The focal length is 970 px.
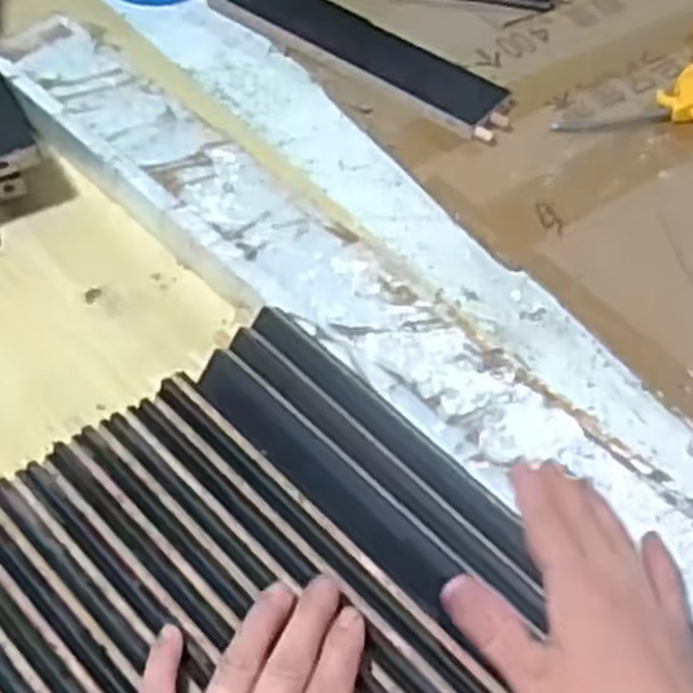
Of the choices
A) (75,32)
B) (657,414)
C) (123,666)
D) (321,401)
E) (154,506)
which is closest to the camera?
(123,666)

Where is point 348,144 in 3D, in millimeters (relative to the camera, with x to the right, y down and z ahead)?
(2, -158, 758)

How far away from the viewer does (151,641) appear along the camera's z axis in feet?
1.468

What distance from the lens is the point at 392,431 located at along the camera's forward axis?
535 mm

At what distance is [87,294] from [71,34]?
0.245 meters

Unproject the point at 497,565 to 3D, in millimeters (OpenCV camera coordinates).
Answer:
(75, 109, 477)

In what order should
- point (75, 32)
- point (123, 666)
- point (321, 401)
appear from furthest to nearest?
point (75, 32)
point (321, 401)
point (123, 666)

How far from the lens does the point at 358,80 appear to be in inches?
31.02

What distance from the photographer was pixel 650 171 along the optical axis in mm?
733

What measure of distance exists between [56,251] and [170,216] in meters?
0.093

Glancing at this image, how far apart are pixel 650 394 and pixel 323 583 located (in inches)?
10.70

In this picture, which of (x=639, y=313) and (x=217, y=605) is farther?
(x=639, y=313)

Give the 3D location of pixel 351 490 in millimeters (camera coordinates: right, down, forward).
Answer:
(2, 75, 504)

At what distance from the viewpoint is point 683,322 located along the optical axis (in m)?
0.650

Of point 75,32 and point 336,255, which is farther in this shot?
point 75,32

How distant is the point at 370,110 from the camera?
2.537ft

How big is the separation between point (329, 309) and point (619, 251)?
231 mm

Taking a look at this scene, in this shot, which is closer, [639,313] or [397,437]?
[397,437]

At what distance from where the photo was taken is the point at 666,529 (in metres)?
0.496

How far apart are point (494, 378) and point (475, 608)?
0.587 ft

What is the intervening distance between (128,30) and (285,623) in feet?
1.955

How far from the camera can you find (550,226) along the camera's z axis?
27.47 inches

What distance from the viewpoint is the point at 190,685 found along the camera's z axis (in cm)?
43.4
